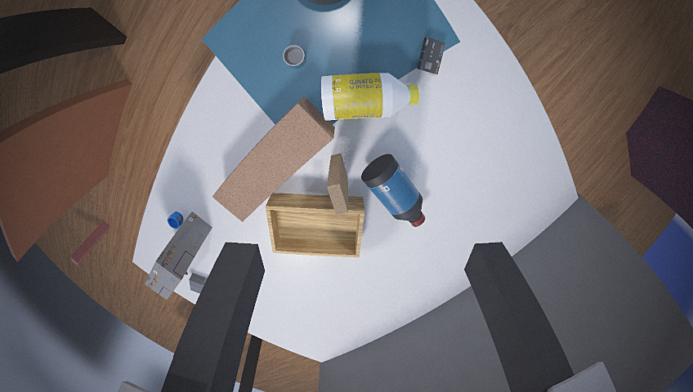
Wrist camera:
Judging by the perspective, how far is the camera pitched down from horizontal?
59°
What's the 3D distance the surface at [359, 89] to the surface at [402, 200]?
18.8cm
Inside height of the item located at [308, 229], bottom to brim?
3.9cm
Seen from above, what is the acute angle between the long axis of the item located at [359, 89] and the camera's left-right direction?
4°
